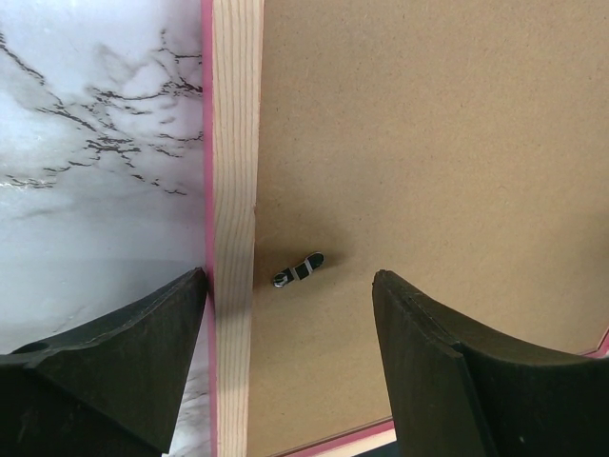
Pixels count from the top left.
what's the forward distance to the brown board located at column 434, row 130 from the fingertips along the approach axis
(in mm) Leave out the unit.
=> 57
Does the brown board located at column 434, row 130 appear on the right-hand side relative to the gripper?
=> yes
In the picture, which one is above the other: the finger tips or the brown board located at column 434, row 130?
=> the brown board located at column 434, row 130
